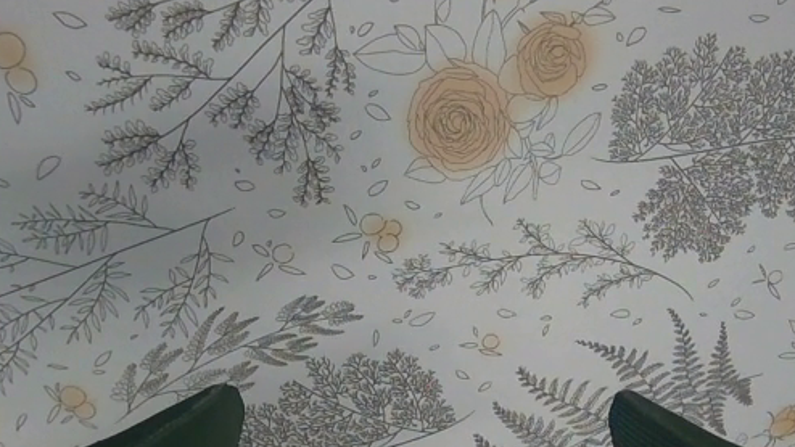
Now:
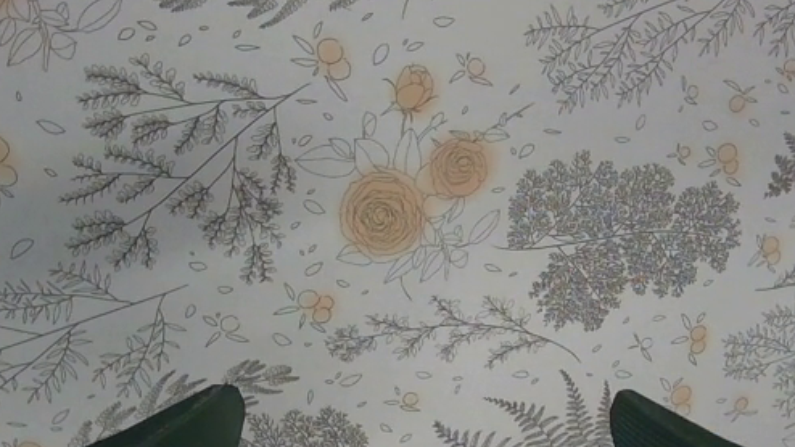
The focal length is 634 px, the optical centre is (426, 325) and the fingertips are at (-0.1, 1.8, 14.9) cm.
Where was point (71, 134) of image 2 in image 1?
[93, 28]
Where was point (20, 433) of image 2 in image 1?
[61, 376]
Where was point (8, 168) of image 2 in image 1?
[26, 71]
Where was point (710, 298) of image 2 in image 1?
out of view
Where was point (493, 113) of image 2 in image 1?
out of view
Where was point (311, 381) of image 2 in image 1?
[376, 320]
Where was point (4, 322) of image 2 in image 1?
[35, 252]
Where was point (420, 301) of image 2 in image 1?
[503, 226]
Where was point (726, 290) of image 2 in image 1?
out of view
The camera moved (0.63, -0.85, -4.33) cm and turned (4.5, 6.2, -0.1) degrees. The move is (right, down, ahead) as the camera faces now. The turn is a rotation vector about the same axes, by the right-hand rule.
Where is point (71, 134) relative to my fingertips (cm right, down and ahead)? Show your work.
Match in image 1: (93, 28)
Lens distortion: small
Without the rotation = (93, 28) rotated by (-4.5, -6.2, 0.1) degrees = (14, 69)
Shift in y = 69 - 134 = -65 px
Pixels from centre = 69 - 325 = -256 px
Depth = (focal length * move down - pixels from centre * move ahead) / shift = (634 * (-0.85) - (-256) * (-4.33)) / (-65) = (-538.9 - 1108.48) / (-65) = -1647.38 / (-65) = 25.3 cm
Right of the camera ≈ -14.3 cm
Down from the camera ≈ -7.8 cm
From the fingertips = (right, down, depth) - fingertips = (-14.3, -7.8, 25.3) - (-0.1, 1.8, 14.9) = (-14.2, -9.6, 10.4) cm
Would closing now pinch that exact spot? no
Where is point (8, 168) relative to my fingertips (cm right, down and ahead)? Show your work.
Match in image 1: (26, 71)
Lens distortion: small
Without the rotation = (26, 71) rotated by (-4.5, -6.2, 0.1) degrees = (-63, 109)
Shift in x = -63 - 8 = -71 px
Pixels from centre = -63 - 426 = -489 px
Depth = (focal length * move right - pixels from centre * move ahead) / shift = (634 * 0.63 - (-489) * (-4.33)) / (-71) = (399.42 - 2117.37) / (-71) = -1717.95 / (-71) = 24.2 cm
Right of the camera ≈ -16.2 cm
Down from the camera ≈ -6.1 cm
From the fingertips = (right, down, depth) - fingertips = (-16.2, -6.1, 24.2) - (-0.1, 1.8, 14.9) = (-16.1, -7.9, 9.3) cm
Would closing now pinch that exact spot? no
